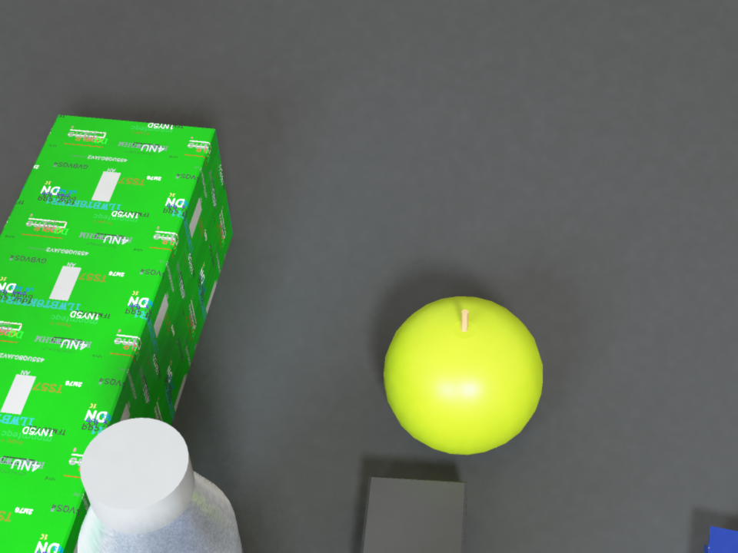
<question>The spot at pixel column 64, row 431 vs the spot at pixel column 444, row 266: is the first one nearer the camera? (yes/no)</question>
<answer>yes</answer>
<question>The spot at pixel column 717, row 124 vs the spot at pixel column 13, row 475: is the first one nearer the camera? (yes/no)</question>
<answer>no</answer>
<question>Along the viewing direction, how far away is the spot at pixel column 61, row 282? Tell me briefly.</question>
<answer>Roughly 0.494 m.</answer>
<question>The spot at pixel column 13, row 475 from the spot at pixel column 717, row 124, distance? Answer in a sentence.</question>
<answer>It's about 0.379 m.</answer>
<question>Where along the depth axis is the spot at pixel column 710, row 394, counting from the camera? Answer in a sentence.</question>
<answer>The camera is 0.530 m from the spot at pixel column 710, row 394.</answer>
<question>Estimate, in the real 3D scene, the distance from the spot at pixel column 61, row 282 to the spot at pixel column 710, row 394. Tell me briefly.</question>
<answer>Around 0.263 m, point to point.</answer>
<question>Report the depth value at the spot at pixel column 197, row 463. Answer in a sentence.</question>
<answer>It's 0.517 m away.</answer>
